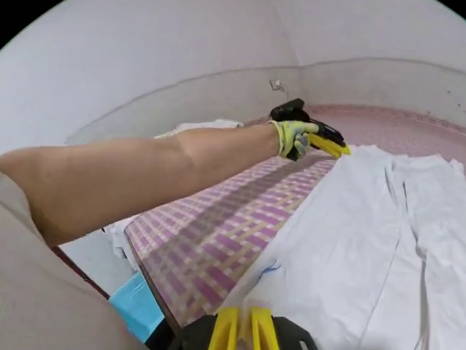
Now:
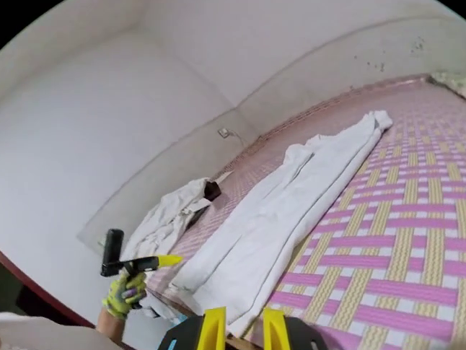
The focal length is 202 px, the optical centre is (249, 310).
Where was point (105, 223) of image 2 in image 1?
[104, 132]
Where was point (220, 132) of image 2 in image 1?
[272, 82]
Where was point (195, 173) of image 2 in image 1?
[226, 112]
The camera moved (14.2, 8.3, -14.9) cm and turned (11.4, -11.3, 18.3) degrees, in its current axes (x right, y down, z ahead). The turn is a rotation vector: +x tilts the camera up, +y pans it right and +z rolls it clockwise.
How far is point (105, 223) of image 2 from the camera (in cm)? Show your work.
Match in image 1: (104, 132)
Lens distortion: too large to triangulate
Depth by eye: about 138.0 cm
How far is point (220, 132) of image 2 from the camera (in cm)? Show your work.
Match in image 1: (272, 82)
Lens distortion: too large to triangulate
Depth by eye: about 161.2 cm
